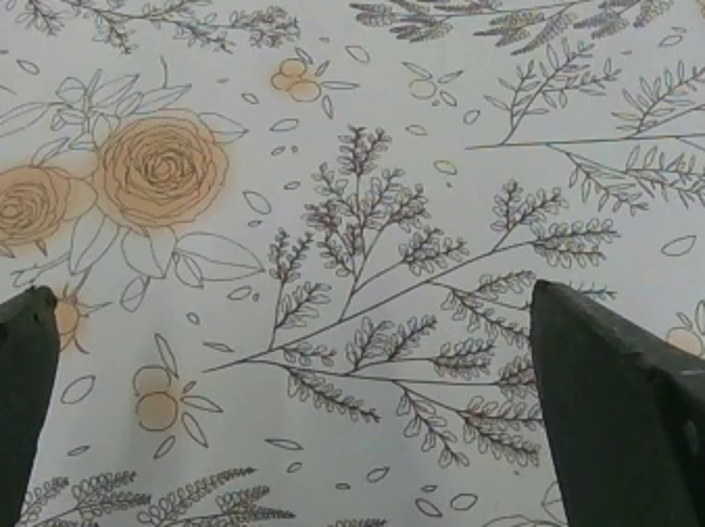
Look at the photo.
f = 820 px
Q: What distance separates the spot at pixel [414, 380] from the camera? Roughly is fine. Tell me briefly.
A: The camera is 21 cm from the spot at pixel [414, 380].
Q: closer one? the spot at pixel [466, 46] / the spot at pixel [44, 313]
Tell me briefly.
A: the spot at pixel [44, 313]
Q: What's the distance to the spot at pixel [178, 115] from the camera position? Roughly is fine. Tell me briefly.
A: Estimated at 25 cm.
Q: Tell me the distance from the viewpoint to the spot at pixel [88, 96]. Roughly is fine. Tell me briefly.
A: 25 cm from the camera.
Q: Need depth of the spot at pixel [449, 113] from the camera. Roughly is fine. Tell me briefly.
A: The camera is 25 cm from the spot at pixel [449, 113].
